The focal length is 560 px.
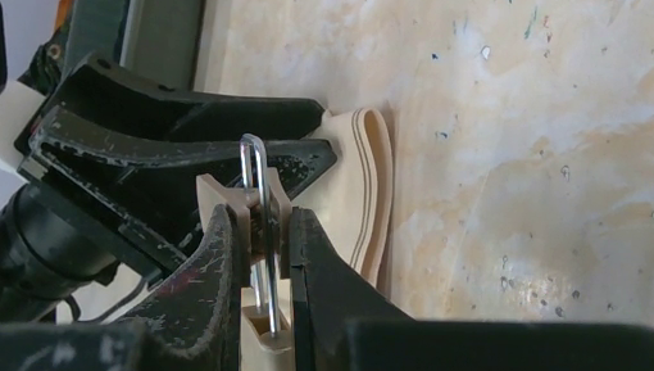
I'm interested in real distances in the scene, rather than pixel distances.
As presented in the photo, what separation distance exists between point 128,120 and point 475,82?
164 millimetres

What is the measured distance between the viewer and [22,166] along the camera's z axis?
21.7 centimetres

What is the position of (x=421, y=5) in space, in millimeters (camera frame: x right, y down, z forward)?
(41, -78, 238)

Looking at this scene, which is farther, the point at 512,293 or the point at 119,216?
the point at 119,216

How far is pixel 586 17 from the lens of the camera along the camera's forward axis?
17.7 cm

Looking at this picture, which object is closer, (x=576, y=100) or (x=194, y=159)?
(x=576, y=100)

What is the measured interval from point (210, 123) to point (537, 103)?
0.153 m

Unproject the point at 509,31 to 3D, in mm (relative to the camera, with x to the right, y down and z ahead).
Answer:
(66, -56, 200)

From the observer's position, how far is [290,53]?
1.057 feet

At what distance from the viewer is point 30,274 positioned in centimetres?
25.6

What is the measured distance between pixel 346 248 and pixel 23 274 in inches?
6.02

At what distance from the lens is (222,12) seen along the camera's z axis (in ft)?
1.348

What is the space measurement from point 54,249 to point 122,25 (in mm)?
359

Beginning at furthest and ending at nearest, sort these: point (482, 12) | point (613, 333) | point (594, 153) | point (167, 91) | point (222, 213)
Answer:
point (167, 91) → point (482, 12) → point (594, 153) → point (222, 213) → point (613, 333)

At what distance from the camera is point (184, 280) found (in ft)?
0.307

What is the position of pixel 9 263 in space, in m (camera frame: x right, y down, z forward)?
(-0.150, 0.037, 0.255)

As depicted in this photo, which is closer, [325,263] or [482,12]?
[325,263]

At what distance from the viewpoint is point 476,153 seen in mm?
206

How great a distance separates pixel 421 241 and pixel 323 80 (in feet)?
0.362

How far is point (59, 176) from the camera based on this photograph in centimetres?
22.5

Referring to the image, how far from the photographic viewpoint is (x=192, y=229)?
246 millimetres

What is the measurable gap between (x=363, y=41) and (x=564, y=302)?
0.151m

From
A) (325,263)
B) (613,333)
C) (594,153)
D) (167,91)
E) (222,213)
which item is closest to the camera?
(613,333)
